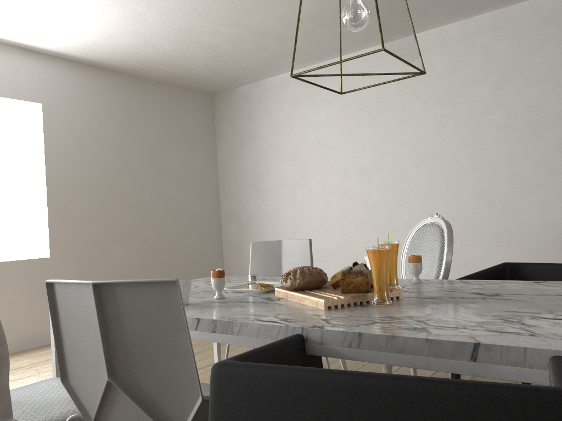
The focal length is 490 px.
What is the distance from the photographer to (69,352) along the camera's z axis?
1071mm

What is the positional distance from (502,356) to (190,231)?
4.51 metres

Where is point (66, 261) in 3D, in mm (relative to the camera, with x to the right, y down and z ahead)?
(-1788, 424, 4061)

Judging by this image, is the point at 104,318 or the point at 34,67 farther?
the point at 34,67

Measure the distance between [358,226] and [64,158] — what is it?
2.64 metres

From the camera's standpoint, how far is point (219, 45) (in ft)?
13.5

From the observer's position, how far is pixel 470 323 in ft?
3.49

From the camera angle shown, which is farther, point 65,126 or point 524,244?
point 65,126

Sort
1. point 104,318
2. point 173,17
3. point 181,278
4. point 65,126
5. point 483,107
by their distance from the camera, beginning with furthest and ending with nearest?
1. point 181,278
2. point 65,126
3. point 483,107
4. point 173,17
5. point 104,318

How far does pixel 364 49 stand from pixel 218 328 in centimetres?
372

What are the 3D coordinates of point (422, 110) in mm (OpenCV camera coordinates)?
(1199, -850, 4129)

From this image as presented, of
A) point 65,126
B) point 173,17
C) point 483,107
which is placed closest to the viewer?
point 173,17

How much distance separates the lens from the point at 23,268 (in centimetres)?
378

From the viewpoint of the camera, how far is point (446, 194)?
402 centimetres

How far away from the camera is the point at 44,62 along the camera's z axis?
13.2ft

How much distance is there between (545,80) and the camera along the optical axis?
3570 mm

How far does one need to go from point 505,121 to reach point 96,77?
11.5ft

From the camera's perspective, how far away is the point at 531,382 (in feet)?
2.80

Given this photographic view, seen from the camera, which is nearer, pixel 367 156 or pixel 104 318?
pixel 104 318

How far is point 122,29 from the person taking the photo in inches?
144

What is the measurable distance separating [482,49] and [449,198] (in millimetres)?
1198

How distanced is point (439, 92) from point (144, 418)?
372 centimetres

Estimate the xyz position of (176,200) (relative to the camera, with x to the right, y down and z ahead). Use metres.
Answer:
(-1.08, -0.10, 5.06)
